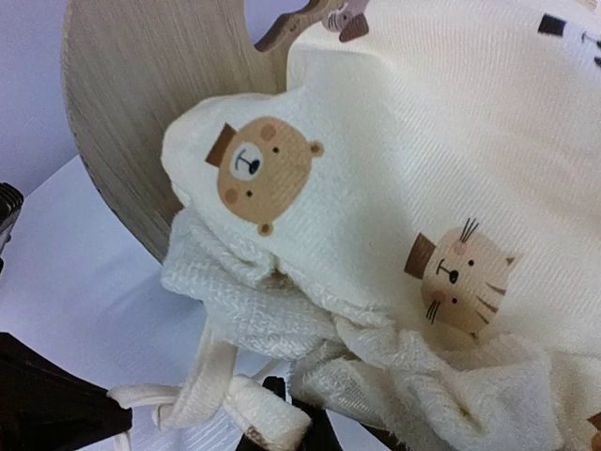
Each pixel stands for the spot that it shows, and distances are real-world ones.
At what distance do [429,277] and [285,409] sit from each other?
50 millimetres

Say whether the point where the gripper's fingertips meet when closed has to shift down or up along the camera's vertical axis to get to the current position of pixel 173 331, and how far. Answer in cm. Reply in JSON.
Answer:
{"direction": "down", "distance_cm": 2.7}

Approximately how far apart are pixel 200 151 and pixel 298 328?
0.192 ft

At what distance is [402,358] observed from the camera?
7.3 cm

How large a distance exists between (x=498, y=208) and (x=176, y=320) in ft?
0.738

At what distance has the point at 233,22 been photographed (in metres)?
0.104

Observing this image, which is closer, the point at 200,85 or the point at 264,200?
the point at 264,200

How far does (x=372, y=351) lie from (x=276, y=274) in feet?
0.112

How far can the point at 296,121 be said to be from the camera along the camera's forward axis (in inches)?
3.39

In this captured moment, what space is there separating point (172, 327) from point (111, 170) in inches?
6.14

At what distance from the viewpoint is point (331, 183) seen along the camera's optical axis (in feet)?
0.276

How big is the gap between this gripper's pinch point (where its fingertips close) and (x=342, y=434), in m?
0.112

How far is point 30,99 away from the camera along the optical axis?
0.313 m

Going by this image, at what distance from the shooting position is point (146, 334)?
22.4 cm

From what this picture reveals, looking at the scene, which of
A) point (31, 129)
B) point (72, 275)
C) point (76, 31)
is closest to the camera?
point (76, 31)

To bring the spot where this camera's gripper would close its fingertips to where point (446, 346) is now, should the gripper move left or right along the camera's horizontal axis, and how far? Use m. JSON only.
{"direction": "right", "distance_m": 0.042}

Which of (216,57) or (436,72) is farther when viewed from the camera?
(216,57)

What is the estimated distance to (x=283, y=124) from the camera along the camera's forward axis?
87 mm

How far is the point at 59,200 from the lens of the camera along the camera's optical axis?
337 millimetres

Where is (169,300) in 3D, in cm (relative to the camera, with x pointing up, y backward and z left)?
(-5.9, -23.9, 9.9)

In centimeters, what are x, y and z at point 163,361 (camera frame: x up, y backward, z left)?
(-9.9, -21.0, 9.6)

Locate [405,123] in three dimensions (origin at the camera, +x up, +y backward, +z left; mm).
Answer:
(30, -86, -32)

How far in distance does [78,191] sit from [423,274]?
40.2 cm

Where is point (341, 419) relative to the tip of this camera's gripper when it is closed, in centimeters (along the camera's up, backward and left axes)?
(-6.8, -8.2, -3.0)

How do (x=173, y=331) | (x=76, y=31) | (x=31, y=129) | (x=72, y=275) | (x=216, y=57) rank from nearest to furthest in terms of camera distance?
(x=76, y=31), (x=216, y=57), (x=173, y=331), (x=72, y=275), (x=31, y=129)

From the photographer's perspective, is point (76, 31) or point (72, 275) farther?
point (72, 275)

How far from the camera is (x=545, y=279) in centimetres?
6.1
